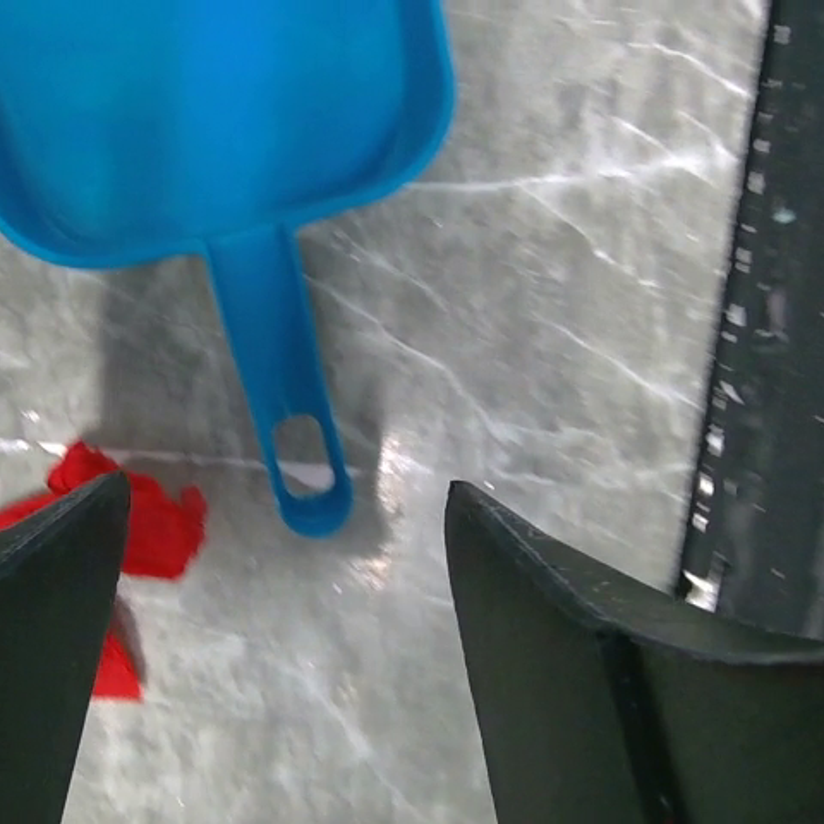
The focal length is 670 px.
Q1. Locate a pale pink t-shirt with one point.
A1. no pale pink t-shirt in view

